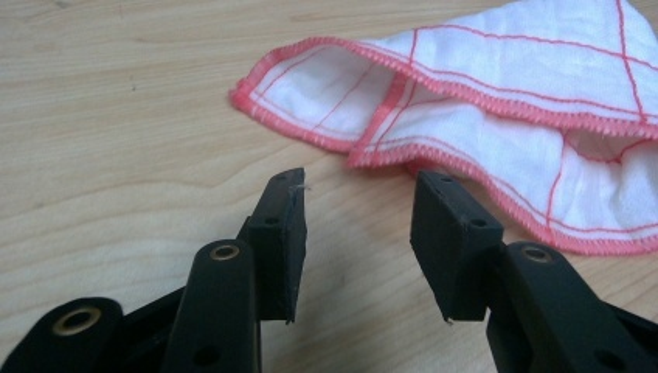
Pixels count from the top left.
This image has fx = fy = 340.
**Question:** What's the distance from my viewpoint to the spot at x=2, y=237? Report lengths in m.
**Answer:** 0.125 meters.

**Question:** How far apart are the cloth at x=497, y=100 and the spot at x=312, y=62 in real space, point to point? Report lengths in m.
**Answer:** 0.088 meters.

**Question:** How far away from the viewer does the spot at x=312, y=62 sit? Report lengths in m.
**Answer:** 0.170 meters.

